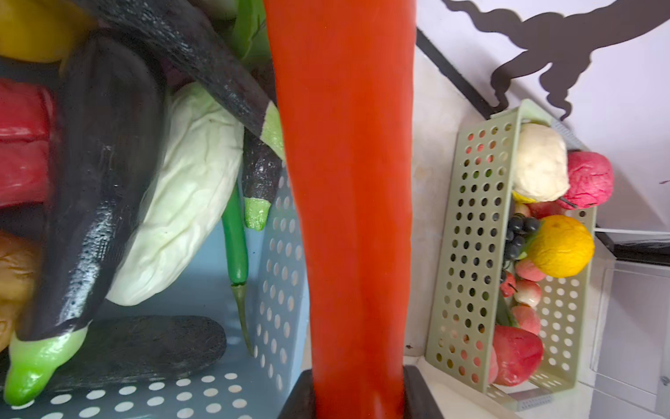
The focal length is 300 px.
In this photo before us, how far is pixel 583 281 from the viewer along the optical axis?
1.208 feet

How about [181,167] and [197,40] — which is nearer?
[197,40]

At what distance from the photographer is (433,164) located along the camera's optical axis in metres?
0.340

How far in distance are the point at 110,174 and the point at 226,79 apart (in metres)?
0.067

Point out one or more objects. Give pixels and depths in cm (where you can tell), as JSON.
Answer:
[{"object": "long orange-red vegetable", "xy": [341, 172]}, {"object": "pale cabbage", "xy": [189, 185], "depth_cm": 17.5}]

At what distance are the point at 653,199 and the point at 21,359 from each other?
0.808 m

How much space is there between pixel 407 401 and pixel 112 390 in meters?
0.181

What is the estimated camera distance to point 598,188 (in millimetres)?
328

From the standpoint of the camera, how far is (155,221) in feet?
0.563

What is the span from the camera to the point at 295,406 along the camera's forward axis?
74 millimetres

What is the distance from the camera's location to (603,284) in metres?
0.592

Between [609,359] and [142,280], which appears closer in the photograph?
[142,280]

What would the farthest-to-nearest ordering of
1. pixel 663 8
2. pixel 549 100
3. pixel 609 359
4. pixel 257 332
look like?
pixel 609 359
pixel 549 100
pixel 663 8
pixel 257 332

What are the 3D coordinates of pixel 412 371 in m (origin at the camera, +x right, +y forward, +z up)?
(0.024, 0.086, -0.045)

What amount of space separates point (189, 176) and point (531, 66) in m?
0.400

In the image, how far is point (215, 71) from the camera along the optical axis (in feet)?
0.505

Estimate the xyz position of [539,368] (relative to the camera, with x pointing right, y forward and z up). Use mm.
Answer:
(285, 384, -207)

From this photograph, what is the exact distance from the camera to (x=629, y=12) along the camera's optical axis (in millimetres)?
266
